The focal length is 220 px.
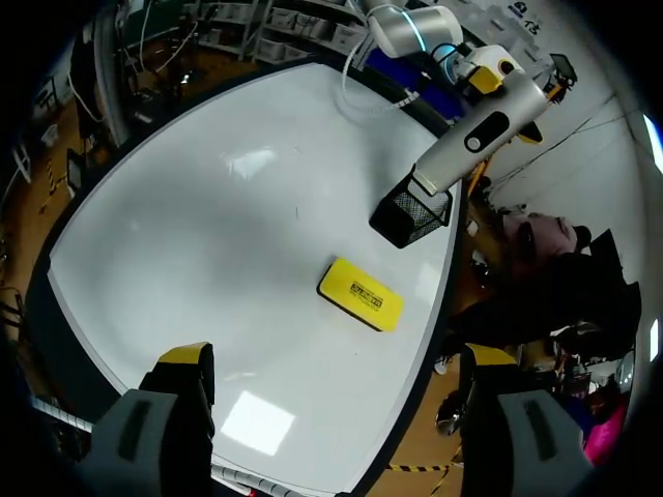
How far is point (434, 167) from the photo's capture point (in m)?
0.21

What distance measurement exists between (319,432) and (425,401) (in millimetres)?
1284

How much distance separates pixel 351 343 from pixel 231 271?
170mm

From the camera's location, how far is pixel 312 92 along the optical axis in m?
0.42

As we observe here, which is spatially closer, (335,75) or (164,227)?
(164,227)

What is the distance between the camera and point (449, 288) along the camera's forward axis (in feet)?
1.17

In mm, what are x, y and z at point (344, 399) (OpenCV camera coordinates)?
(9, 180, 227)

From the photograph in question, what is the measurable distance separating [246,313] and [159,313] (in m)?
0.11

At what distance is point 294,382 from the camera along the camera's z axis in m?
0.22

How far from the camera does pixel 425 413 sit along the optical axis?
3.435 feet

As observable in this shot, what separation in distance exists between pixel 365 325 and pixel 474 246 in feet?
6.44

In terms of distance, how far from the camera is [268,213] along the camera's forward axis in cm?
27.7

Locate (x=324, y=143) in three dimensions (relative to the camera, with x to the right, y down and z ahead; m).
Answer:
(-0.023, -0.202, 0.366)

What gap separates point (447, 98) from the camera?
1269mm

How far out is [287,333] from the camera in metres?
0.23

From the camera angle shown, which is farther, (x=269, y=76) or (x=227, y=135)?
(x=269, y=76)

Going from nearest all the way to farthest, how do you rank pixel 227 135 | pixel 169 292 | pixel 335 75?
1. pixel 169 292
2. pixel 227 135
3. pixel 335 75

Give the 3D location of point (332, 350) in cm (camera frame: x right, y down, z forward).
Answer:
(-0.6, 11.7, 24.6)

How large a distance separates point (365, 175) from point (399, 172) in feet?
0.31

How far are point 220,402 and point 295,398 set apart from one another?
3.49 inches

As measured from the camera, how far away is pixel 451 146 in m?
0.18

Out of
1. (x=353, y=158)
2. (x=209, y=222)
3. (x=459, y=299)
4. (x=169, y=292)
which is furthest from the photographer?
(x=459, y=299)

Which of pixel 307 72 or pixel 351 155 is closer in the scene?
pixel 351 155
